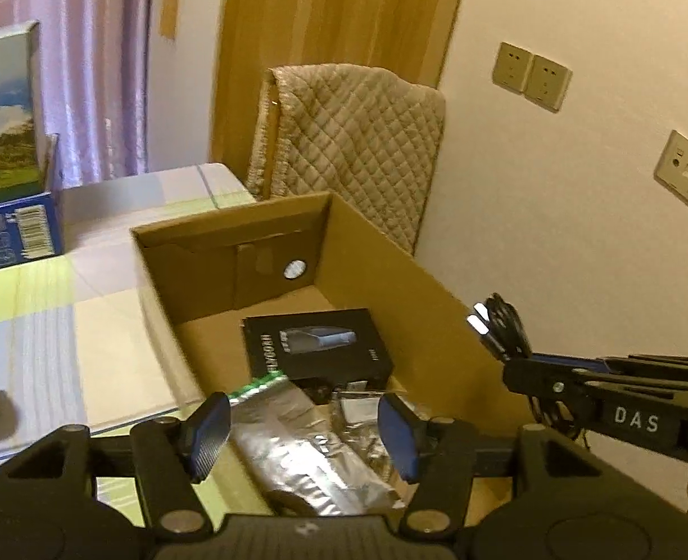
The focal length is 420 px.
Of the spot at x=230, y=163 and the spot at x=541, y=394, is the latter farther from the camera?
(A) Yes
(B) No
(B) No
Is distance camera to the spot at x=363, y=189 smaller than 2 metres?
(A) No
(B) Yes
(B) Yes
Let me know the depth of the spot at x=368, y=222.
(A) 0.111 metres
(B) 0.169 metres
(C) 0.257 metres
(D) 0.390 metres
(D) 0.390 metres
Where along the depth axis is the spot at x=254, y=174, counting from the camera?
(A) 0.729 metres
(B) 0.430 metres
(C) 1.236 metres
(A) 0.729 metres
Please give distance of the spot at x=254, y=174 from the spot at x=368, y=222.
(A) 0.408 metres
(B) 0.104 metres
(C) 0.206 metres
(A) 0.408 metres
Depth to the spot at x=507, y=348, please.
(A) 0.870 metres
(B) 0.431 metres
(C) 0.214 metres
(C) 0.214 metres
What's the camera depth reading for the spot at x=280, y=341?
(A) 0.361 metres
(B) 0.167 metres
(A) 0.361 metres
